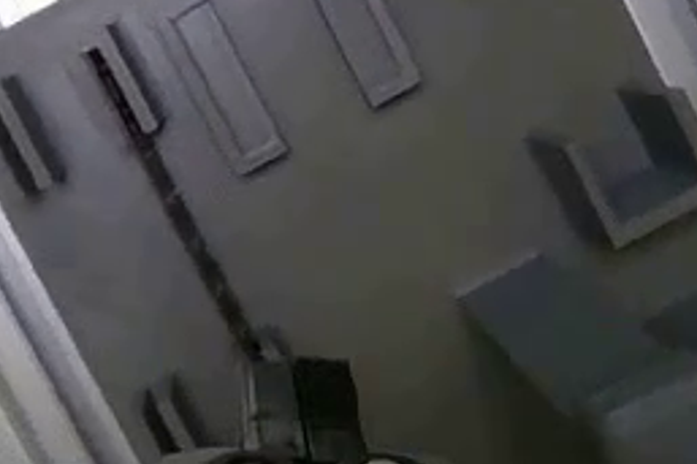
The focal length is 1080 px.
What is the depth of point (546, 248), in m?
0.345
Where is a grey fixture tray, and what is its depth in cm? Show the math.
Location: (372, 109)
Opposite edges: (114, 403), (688, 102)
Apparent size = √((688 - 114)² + (403 - 102)²) = 648 px
Actual size ≈ 19.9 cm
Depth = focal length × actual size / apparent size = 1080 × 19.9 / 648 = 33.2 cm
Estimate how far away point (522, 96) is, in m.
0.341
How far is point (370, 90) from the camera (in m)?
0.334
